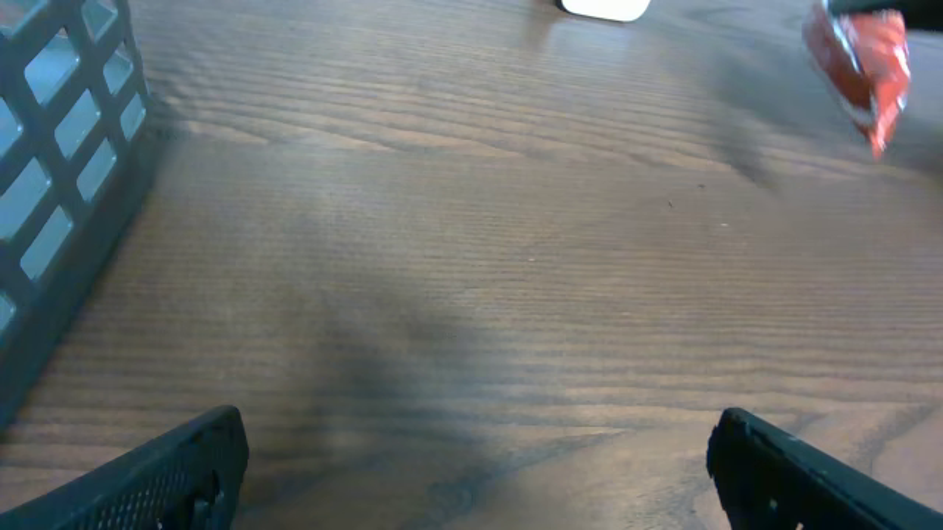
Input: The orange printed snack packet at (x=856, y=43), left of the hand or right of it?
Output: Right.
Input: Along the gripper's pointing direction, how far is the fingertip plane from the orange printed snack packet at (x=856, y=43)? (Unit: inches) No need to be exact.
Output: About 9 inches.
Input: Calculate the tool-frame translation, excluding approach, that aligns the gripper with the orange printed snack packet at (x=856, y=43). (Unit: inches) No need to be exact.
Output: 9 inches to the right, 3 inches up.
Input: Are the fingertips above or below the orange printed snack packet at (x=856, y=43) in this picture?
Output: Below.
